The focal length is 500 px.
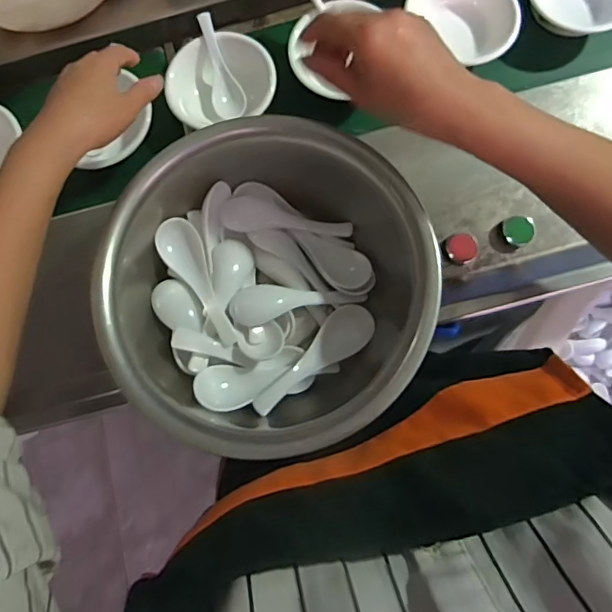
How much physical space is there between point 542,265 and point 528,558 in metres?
0.31

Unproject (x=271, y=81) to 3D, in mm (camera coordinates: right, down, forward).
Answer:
(-36, -234, 476)

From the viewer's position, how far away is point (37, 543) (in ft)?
0.86

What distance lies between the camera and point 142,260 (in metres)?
0.42

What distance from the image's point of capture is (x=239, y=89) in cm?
49.1

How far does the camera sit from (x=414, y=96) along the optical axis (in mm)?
308

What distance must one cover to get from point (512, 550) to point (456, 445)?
5.2 cm

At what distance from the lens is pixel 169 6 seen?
0.52 meters

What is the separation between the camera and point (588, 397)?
288 mm

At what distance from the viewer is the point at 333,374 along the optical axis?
16.92 inches

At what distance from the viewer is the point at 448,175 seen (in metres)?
0.47

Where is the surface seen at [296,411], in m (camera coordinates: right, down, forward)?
(-0.011, 0.079, 0.422)

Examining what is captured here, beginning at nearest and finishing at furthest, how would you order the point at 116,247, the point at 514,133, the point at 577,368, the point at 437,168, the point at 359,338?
1. the point at 514,133
2. the point at 116,247
3. the point at 359,338
4. the point at 437,168
5. the point at 577,368

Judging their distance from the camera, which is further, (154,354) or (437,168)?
(437,168)

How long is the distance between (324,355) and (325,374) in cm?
1.8

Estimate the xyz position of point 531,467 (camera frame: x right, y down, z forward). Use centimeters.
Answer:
(10.2, 6.9, 25.5)

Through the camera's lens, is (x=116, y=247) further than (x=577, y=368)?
No

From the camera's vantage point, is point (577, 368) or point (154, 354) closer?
point (154, 354)

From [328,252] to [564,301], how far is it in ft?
1.19

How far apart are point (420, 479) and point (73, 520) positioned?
124.7 cm

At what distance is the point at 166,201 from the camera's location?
1.387 ft

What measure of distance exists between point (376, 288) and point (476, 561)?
0.24 m

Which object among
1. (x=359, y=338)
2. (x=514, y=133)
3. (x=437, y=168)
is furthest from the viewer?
(x=437, y=168)
